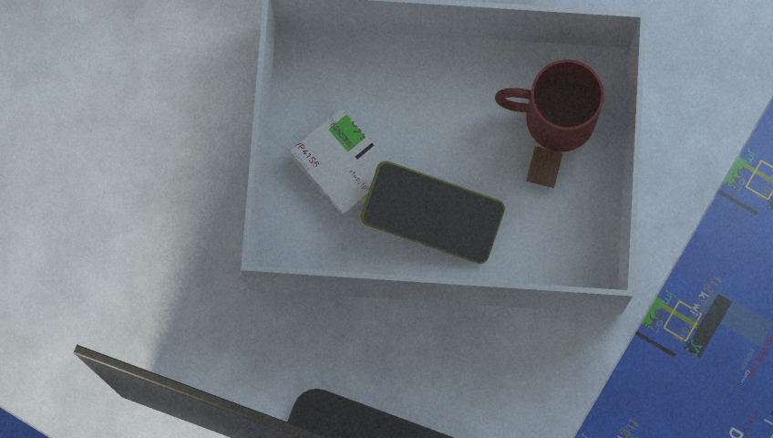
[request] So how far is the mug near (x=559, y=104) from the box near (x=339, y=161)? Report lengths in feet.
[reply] 0.8 ft.
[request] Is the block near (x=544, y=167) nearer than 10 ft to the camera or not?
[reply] Yes.
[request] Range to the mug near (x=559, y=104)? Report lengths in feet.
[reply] 7.8 ft.
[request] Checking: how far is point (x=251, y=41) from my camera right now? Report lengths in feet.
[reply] 7.9 ft.
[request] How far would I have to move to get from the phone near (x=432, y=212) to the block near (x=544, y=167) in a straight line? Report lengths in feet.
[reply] 0.4 ft.
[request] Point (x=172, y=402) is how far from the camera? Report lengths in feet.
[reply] 6.6 ft.
